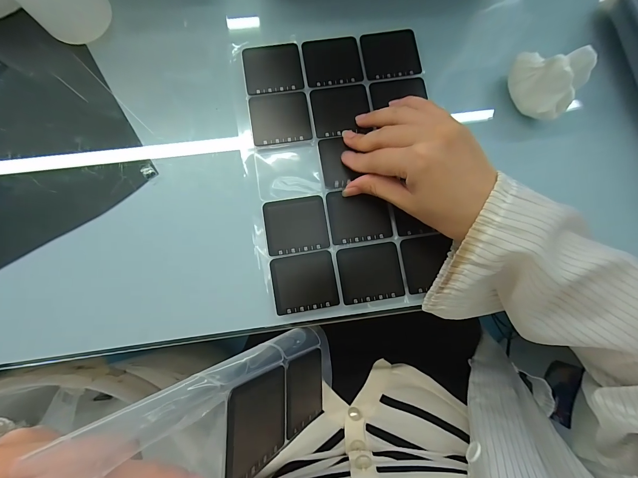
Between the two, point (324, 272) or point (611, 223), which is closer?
point (324, 272)

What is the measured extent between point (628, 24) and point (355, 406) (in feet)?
1.55

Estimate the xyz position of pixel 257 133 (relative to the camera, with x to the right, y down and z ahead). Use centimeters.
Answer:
(-5.8, -10.0, 27.5)

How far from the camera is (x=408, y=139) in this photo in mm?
213

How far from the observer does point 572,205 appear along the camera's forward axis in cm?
37.0

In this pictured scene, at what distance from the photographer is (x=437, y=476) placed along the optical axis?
0.24 meters

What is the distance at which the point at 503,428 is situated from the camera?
0.26 m

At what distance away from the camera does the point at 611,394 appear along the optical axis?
0.744ft

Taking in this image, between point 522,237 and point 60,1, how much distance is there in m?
0.42

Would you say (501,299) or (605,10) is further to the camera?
(605,10)

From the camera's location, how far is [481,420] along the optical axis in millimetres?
271

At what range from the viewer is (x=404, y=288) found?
261 millimetres

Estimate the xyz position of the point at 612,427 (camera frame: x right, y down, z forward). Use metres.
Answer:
(0.228, 0.146, 0.226)

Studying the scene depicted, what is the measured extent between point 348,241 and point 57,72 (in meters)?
0.44

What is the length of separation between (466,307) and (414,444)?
16.4cm

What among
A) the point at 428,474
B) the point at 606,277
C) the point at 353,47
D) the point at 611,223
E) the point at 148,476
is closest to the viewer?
the point at 148,476

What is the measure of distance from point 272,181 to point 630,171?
1.218 ft

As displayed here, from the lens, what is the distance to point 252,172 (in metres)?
0.27

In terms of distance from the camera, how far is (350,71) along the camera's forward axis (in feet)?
0.94

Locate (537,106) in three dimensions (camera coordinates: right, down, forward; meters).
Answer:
(0.203, -0.123, 0.270)

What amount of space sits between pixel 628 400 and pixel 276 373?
0.870ft

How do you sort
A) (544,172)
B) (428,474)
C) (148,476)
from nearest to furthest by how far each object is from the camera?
1. (148,476)
2. (428,474)
3. (544,172)

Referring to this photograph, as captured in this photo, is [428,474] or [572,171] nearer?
[428,474]
